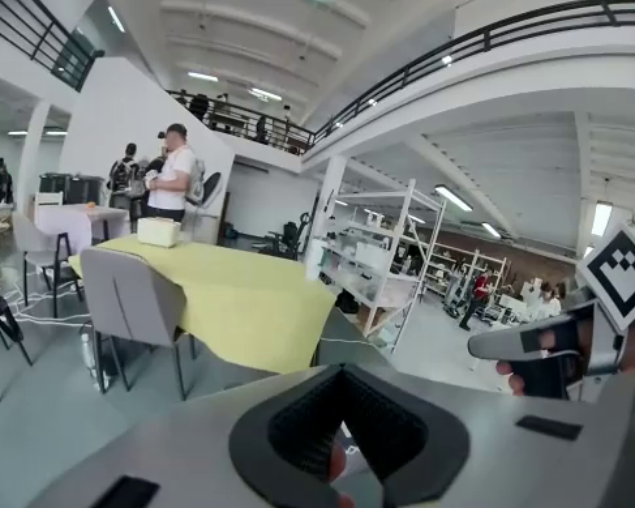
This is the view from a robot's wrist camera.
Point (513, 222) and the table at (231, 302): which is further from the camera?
point (513, 222)
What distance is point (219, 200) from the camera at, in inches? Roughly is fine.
144 in
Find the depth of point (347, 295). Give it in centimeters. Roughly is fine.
288 cm
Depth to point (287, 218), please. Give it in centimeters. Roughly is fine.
699 cm
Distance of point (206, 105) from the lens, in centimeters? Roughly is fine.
451 cm
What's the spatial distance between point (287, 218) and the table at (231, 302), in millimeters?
6481 mm
